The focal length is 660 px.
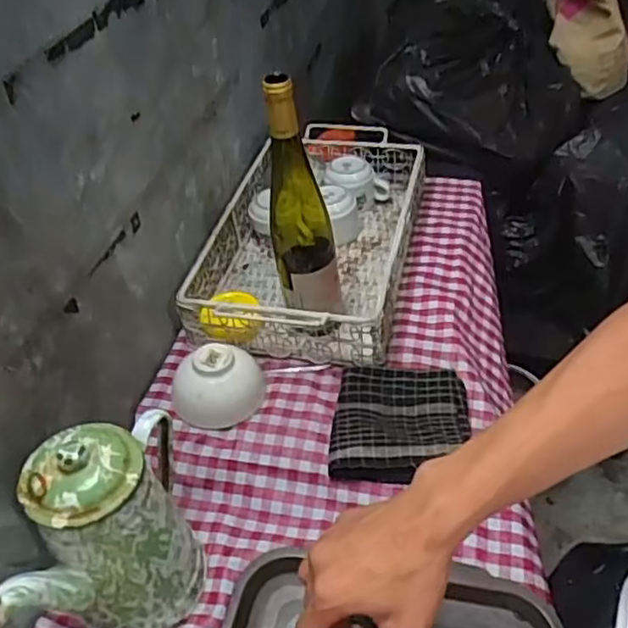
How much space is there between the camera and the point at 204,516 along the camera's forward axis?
70.2 cm

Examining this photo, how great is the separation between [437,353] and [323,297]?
0.158m

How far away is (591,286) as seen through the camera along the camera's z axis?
3.687 feet

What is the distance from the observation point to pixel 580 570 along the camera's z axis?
546mm

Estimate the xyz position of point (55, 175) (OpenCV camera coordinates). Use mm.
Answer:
(-224, -120, 572)

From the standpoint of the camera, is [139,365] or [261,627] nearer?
[261,627]

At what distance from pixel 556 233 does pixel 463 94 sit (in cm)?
28.6

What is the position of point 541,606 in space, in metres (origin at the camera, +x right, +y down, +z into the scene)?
(0.210, 0.270, 0.603)

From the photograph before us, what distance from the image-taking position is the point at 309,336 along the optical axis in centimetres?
78.2

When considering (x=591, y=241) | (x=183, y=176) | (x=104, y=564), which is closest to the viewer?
(x=104, y=564)

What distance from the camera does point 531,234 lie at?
1144 millimetres

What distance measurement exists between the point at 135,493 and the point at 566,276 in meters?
0.899

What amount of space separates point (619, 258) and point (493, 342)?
1.231 feet

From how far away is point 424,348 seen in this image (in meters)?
0.812

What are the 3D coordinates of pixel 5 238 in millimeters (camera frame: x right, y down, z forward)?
(-244, -60, 523)

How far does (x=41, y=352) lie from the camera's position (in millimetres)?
587

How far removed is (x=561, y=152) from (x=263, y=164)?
1.686 ft

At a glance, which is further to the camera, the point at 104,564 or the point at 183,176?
the point at 183,176

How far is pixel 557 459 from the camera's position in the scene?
393 mm

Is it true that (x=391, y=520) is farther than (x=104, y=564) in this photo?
No

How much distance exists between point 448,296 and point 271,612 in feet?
1.502

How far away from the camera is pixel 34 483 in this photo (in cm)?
50.8

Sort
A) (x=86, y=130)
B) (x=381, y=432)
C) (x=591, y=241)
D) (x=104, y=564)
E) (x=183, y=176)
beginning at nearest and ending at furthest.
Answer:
1. (x=104, y=564)
2. (x=86, y=130)
3. (x=381, y=432)
4. (x=183, y=176)
5. (x=591, y=241)
